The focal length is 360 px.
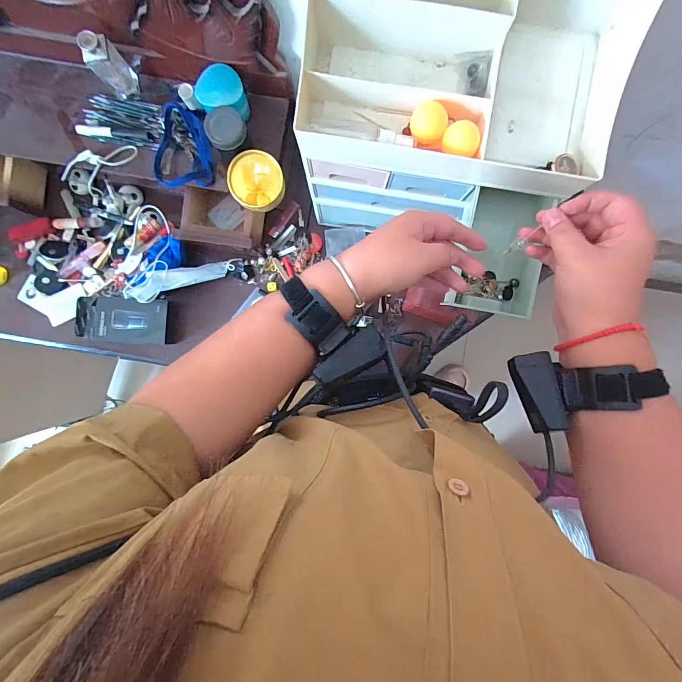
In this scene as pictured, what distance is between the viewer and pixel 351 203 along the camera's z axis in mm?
541

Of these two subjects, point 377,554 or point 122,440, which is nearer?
point 377,554

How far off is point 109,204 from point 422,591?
0.768 m

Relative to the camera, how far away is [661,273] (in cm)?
116.2

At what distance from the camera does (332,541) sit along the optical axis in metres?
0.150

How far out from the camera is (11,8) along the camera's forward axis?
48.5 centimetres

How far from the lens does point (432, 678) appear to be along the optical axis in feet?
0.386

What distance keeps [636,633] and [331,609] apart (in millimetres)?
125

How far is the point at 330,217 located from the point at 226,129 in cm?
20.9

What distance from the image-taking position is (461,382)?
4.109 ft

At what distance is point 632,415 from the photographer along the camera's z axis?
279 millimetres

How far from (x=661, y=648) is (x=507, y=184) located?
0.414 meters

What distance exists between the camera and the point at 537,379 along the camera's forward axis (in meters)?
0.313

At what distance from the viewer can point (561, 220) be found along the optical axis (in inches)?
13.03

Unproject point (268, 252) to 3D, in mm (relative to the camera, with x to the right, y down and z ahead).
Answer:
(-136, -165, 664)

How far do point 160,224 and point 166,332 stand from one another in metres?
0.198

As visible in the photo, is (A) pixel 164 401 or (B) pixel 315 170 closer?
(A) pixel 164 401

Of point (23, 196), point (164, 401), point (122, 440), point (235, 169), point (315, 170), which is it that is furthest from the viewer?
point (23, 196)

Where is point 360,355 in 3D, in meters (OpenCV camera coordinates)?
(0.017, 0.013, 0.318)

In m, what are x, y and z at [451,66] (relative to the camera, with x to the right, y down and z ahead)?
(0.122, -0.305, 0.396)

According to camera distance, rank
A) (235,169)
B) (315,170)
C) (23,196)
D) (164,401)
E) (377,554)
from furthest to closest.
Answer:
(23,196), (235,169), (315,170), (164,401), (377,554)

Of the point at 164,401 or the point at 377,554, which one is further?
the point at 164,401

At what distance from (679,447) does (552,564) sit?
185 mm
